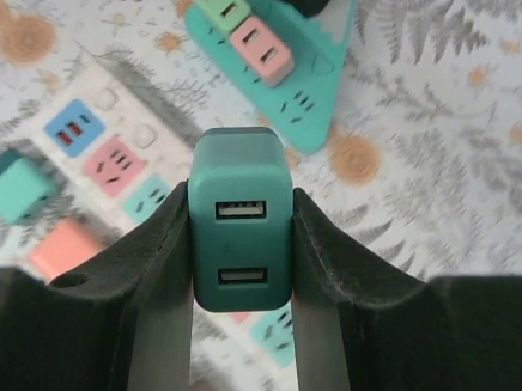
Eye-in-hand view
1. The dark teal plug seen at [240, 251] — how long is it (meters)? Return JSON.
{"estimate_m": 0.050}
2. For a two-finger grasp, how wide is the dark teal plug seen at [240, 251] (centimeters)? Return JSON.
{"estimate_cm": 2.5}
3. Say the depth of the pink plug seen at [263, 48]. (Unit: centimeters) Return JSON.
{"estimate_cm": 31.6}
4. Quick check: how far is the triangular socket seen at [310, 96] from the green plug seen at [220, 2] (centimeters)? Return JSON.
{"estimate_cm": 9.6}
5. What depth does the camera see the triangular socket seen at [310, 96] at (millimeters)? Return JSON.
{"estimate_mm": 357}
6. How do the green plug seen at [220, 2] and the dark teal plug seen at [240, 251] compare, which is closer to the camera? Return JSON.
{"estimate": "dark teal plug"}
